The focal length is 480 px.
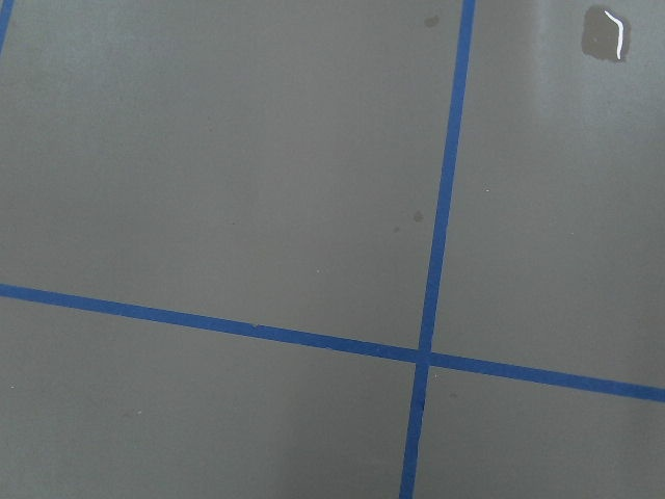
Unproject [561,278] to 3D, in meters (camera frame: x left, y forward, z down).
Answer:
(-0.176, 0.372, 0.020)

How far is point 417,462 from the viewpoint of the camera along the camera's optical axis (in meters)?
0.36

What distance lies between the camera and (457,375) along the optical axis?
369mm

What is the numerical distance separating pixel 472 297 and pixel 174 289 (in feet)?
0.78

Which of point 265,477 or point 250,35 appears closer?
point 265,477

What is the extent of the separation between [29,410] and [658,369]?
0.49 m

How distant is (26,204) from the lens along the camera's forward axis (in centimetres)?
40.4

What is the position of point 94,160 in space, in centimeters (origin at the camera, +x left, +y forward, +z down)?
(20.1, 40.5, -7.6)

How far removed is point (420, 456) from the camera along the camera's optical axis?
364 millimetres

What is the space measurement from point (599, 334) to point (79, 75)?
1.558ft

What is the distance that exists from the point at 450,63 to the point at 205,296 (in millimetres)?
275

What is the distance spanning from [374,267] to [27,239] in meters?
0.29

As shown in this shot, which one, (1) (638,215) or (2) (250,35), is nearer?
(1) (638,215)

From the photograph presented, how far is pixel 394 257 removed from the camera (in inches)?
15.02

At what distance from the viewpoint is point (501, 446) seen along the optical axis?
1.186ft

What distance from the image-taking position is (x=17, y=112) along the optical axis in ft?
1.36

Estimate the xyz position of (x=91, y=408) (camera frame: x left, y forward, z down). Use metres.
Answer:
(0.191, 0.383, 0.124)

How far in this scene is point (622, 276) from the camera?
36.9 centimetres

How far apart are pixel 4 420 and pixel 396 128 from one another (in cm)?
39.4

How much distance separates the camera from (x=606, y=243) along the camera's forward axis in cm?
37.3

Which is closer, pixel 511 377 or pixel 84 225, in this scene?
pixel 511 377
